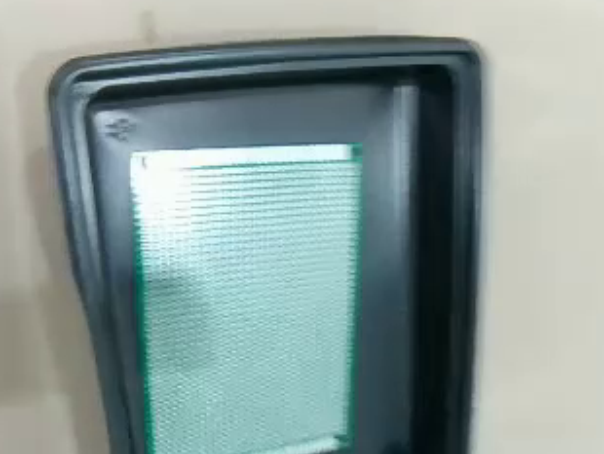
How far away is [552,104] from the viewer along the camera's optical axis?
0.284 m

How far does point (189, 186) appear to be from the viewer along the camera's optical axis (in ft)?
0.735

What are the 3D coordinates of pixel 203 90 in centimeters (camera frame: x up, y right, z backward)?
(4.3, -3.1, -22.0)

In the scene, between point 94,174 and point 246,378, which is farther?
point 246,378

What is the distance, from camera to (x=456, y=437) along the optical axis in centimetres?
26.4

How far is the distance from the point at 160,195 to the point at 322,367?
9.1 centimetres

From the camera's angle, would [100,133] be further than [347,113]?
No

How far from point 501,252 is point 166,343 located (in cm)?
14.4

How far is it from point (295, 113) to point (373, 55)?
35 mm

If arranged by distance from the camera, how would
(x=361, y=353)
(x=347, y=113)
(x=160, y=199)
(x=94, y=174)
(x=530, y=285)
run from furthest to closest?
(x=530, y=285)
(x=361, y=353)
(x=347, y=113)
(x=160, y=199)
(x=94, y=174)

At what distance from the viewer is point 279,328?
0.249 meters

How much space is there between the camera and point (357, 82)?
24.3 centimetres

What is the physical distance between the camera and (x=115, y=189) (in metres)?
0.213

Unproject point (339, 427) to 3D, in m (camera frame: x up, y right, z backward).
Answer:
(-0.078, 0.015, -0.269)

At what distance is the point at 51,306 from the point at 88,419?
4.2 centimetres

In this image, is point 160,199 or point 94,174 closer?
point 94,174

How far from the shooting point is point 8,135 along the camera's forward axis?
0.196 meters

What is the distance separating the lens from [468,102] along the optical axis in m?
0.231

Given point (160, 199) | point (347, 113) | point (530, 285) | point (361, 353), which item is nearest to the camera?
point (160, 199)

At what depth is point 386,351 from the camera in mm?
272

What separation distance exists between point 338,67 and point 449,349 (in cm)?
11.3

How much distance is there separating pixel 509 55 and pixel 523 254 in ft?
0.277

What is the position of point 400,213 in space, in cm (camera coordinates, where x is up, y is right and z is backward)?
(0.5, 3.6, -26.1)
